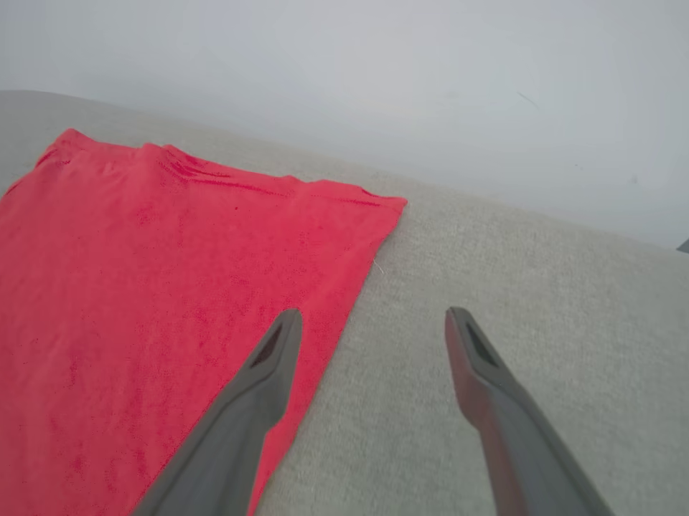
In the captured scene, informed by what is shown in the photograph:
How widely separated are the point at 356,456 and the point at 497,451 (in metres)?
0.15

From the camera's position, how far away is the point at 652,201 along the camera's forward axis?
0.40 m

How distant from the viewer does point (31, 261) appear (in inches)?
11.28

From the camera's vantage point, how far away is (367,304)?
252 mm

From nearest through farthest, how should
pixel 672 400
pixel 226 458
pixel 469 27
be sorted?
pixel 226 458 < pixel 672 400 < pixel 469 27

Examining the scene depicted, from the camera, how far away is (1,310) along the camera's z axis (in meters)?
0.26

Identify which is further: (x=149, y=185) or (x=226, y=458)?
(x=149, y=185)

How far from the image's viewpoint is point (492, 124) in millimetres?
400

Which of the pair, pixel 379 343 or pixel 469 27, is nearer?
pixel 379 343

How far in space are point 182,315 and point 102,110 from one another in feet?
1.06

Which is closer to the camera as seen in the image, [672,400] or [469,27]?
[672,400]

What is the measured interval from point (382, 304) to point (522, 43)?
286 mm

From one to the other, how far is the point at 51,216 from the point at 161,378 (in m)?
0.20

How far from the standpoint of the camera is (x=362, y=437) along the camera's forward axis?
0.20 m

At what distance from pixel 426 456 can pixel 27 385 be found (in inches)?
9.86

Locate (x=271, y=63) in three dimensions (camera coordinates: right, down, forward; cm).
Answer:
(-9.0, -24.2, 44.2)

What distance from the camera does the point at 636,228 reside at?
1.441ft

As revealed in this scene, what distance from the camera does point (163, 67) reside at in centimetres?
50.8

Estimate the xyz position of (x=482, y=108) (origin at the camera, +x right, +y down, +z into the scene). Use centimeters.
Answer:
(15.5, -16.9, 38.9)

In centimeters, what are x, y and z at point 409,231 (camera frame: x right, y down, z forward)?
(5.4, -2.2, 29.4)

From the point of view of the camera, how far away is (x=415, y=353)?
23.1cm

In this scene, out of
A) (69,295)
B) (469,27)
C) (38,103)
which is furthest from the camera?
(38,103)

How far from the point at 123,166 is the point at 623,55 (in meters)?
0.48
